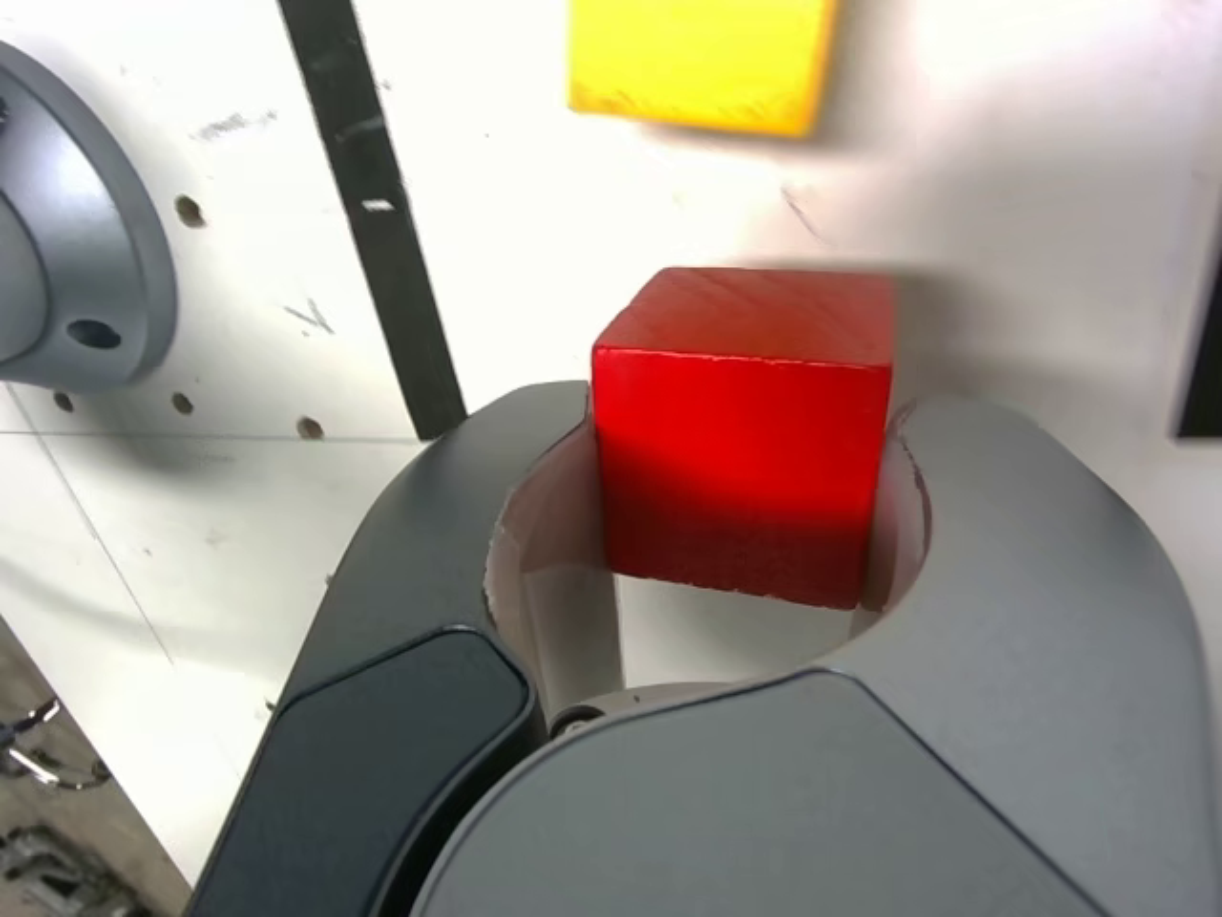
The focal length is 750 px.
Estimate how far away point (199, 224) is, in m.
0.21
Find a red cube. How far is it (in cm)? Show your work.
Pixel: (745, 436)
Opposite edges: (593, 427), (883, 442)
Apparent span = sqrt((883 - 593)^2 + (442 - 427)^2) = 290 px
Actual span: about 4.0 cm
Distance from the camera = focal length * actual span / apparent span = 750 * 4.0 / 290 = 10.3 cm
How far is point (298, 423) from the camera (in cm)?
23.7
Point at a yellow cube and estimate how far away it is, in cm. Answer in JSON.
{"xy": [701, 62], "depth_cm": 11.3}
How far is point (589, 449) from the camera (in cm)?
10.8
